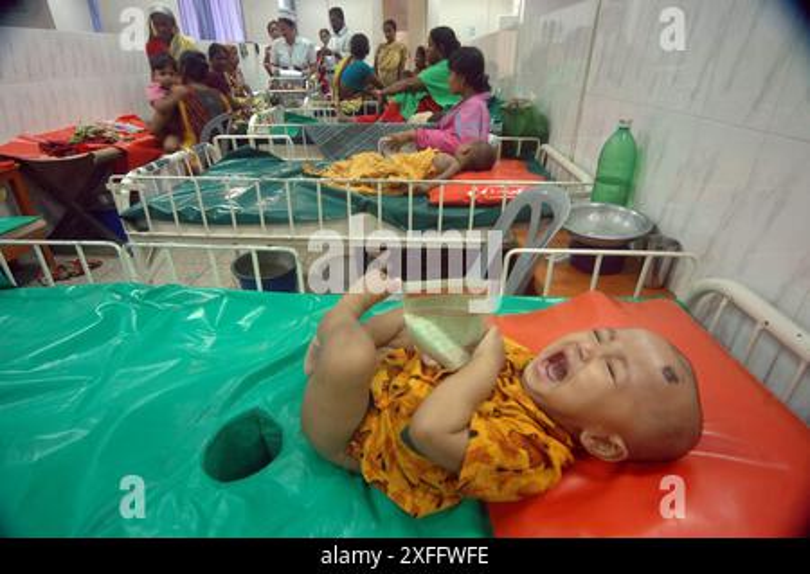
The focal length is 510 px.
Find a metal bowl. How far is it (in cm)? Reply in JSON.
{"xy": [605, 224], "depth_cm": 164.0}
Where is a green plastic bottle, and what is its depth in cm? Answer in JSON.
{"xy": [616, 168], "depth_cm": 170.9}
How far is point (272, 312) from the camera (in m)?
1.427
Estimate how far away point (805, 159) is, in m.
1.083
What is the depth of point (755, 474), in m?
0.969
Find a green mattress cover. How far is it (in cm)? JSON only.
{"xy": [299, 198], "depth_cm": 228.9}
